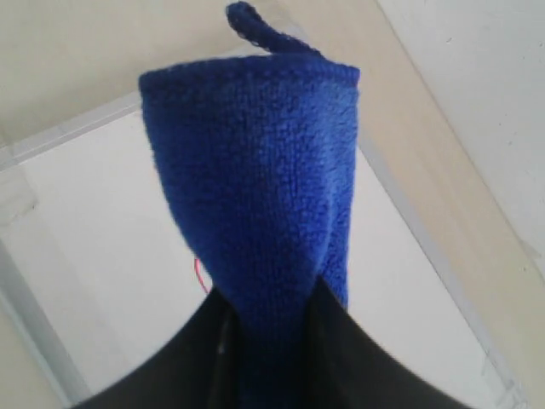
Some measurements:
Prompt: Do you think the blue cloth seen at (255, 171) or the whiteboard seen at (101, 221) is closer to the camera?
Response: blue cloth

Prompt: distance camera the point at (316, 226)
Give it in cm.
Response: 9.1

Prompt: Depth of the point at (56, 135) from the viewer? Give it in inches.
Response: 11.3

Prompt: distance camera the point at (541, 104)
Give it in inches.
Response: 13.6

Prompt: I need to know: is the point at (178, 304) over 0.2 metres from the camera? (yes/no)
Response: yes

